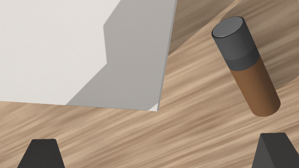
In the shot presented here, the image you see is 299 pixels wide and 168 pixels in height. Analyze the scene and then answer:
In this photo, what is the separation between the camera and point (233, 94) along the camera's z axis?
15.1 centimetres

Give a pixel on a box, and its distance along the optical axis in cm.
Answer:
[84,51], 9.8 cm

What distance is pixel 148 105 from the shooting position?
11.2cm

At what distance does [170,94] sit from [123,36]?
0.062 m

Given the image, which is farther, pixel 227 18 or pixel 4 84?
pixel 227 18

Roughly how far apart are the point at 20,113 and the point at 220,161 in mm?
118

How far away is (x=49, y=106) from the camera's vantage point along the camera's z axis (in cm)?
15.2

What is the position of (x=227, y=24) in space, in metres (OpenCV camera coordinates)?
(0.033, -0.025, 0.123)

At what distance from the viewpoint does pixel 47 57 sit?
98mm

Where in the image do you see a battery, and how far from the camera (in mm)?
(246, 65), 125 mm

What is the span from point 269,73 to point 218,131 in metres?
0.043

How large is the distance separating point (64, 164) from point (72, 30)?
0.359ft

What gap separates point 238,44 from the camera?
119mm

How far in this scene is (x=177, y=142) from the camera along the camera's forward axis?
17.0cm

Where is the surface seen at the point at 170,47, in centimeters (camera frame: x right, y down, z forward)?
(0.9, -1.6, 13.5)

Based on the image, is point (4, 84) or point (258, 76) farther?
point (258, 76)

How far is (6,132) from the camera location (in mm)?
161

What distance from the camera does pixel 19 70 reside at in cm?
10.1

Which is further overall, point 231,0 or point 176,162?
point 176,162
